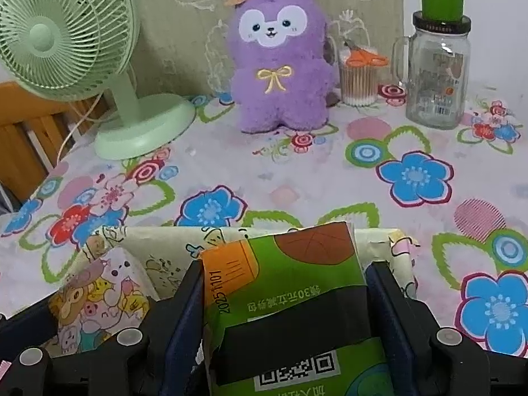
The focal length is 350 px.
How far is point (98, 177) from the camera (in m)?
0.43
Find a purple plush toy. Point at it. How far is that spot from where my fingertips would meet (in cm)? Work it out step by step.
Where the fingertips would meet: at (291, 277), depth ≈ 12.9 cm
Purple plush toy: at (283, 79), depth ≈ 41.2 cm
Forward = object depth - fingertip depth = 41.2 - 12.9 = 28.3 cm
Right of the fingertips ≈ -0.7 cm
Down from the fingertips ≈ -16.2 cm
Total distance = √(forward² + right² + down²) = √(28.3² + (-0.7)² + (-16.2)²) = 32.6 cm
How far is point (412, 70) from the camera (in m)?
0.39
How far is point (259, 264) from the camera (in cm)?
10.6
